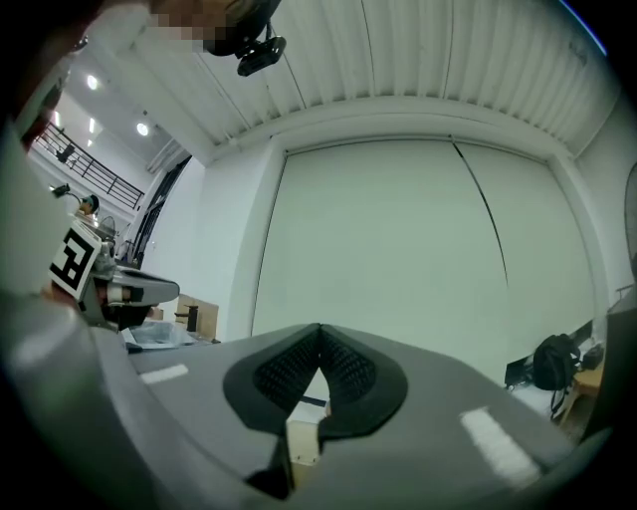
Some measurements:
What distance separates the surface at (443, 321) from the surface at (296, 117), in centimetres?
203.9 cm
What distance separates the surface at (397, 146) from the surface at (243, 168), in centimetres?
147.8 cm
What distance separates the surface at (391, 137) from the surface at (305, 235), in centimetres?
123.8 cm
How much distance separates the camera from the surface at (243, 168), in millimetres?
1278 mm
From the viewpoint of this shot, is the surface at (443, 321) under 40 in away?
yes
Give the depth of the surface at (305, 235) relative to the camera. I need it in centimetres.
104.6 cm
